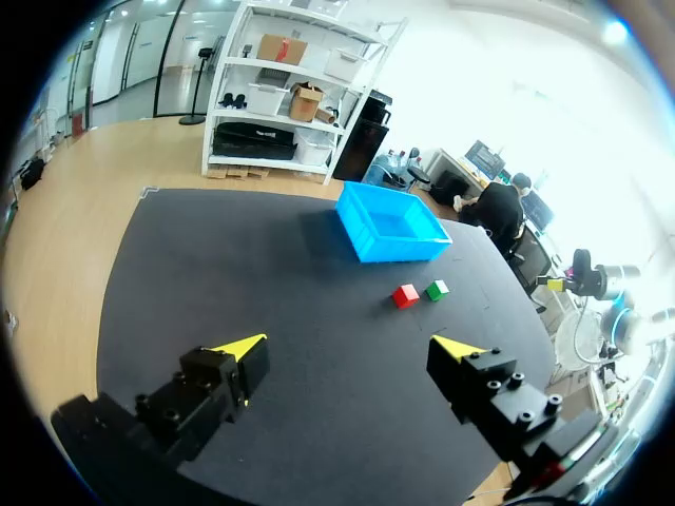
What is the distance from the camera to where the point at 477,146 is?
2454mm

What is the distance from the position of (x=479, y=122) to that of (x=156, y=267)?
3504mm

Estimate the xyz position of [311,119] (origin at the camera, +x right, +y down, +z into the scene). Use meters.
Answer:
(-0.266, -1.027, 1.405)

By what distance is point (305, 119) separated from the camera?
4.554 feet

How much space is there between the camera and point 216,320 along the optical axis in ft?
0.77

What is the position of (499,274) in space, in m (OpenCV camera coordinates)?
(0.540, 0.059, 0.656)

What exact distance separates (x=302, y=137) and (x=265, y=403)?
1910 mm

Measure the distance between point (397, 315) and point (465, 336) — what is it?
0.565 feet

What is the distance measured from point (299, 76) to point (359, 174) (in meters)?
1.16

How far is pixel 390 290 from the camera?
1.278ft

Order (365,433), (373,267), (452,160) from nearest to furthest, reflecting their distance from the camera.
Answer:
1. (365,433)
2. (373,267)
3. (452,160)

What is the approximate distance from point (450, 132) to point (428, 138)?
38.0cm

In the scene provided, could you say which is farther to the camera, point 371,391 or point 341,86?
point 341,86

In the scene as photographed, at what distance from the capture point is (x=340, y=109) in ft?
5.76

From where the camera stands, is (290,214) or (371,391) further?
(290,214)

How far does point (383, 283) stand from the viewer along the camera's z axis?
39.6 centimetres

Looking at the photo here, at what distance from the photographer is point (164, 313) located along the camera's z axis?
0.662ft

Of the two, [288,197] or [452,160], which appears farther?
[452,160]

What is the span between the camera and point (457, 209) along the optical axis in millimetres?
2230

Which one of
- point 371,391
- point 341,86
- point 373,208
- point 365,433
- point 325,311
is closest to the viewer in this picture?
point 365,433

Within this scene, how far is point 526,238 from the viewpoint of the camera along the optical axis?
4.858ft

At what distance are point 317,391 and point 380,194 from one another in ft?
1.39

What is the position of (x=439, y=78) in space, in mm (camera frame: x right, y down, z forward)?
(1030, -2016, 1723)
